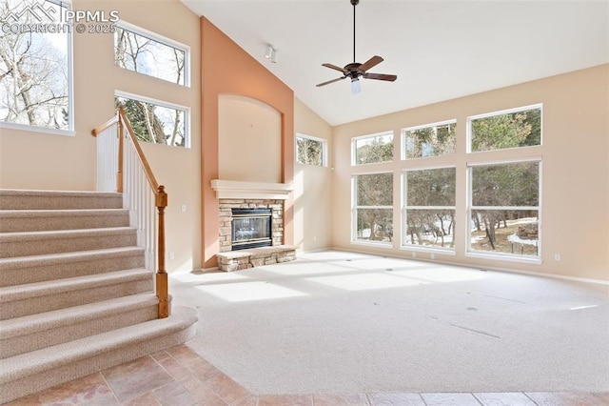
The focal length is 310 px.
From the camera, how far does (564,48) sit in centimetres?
486

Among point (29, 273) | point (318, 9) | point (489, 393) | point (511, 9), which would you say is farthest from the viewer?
point (318, 9)

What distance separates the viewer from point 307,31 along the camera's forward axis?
5676 mm

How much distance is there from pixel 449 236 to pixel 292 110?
15.4ft

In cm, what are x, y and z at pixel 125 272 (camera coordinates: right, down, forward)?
(-178, 68, 312)

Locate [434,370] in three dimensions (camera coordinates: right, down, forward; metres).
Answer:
(1.03, 1.32, 2.49)

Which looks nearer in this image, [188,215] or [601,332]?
[601,332]

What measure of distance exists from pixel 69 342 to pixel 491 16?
6.26 metres

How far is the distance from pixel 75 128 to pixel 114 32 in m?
1.72

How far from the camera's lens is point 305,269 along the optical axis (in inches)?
244

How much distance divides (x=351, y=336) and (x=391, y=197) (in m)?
5.19

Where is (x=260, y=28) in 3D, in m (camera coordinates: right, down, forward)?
(-0.84, -3.30, 5.93)

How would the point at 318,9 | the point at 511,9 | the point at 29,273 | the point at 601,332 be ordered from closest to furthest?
the point at 29,273 → the point at 601,332 → the point at 511,9 → the point at 318,9

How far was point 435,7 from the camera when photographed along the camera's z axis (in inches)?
181

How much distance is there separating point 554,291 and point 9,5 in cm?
872

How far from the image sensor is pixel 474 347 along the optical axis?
288 centimetres

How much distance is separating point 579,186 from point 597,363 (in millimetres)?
3770

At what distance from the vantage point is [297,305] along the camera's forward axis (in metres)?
4.05

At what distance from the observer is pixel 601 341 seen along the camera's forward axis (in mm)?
3006

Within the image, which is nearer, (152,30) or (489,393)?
(489,393)

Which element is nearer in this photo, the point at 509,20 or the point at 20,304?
the point at 20,304

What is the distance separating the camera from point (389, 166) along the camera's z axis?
7719 mm

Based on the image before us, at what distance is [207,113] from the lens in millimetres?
6129
